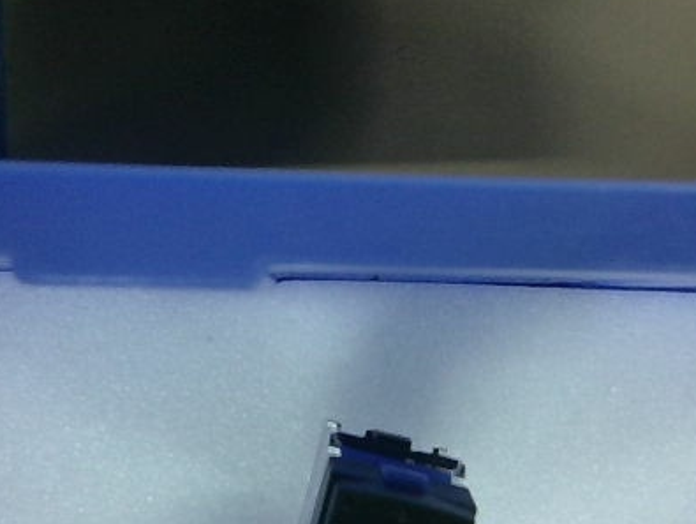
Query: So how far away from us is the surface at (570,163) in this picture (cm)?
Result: 24 centimetres
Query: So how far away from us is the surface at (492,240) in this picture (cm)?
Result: 10 centimetres
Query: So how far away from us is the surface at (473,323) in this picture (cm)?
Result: 21 centimetres
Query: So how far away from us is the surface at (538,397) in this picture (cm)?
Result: 21 centimetres
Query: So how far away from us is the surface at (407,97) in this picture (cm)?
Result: 24 centimetres
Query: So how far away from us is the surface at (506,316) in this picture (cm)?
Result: 21 centimetres
